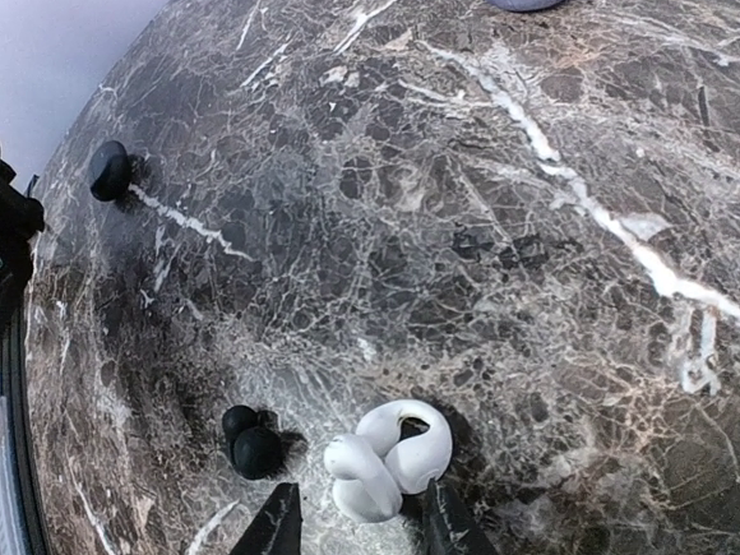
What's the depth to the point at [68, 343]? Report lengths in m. 0.254 m
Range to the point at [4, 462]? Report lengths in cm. 26.4 cm
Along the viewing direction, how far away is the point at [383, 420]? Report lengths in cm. 11.4 cm
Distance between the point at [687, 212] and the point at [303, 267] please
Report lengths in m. 0.129 m
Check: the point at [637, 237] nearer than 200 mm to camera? yes
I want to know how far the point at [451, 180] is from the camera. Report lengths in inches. 5.6 in
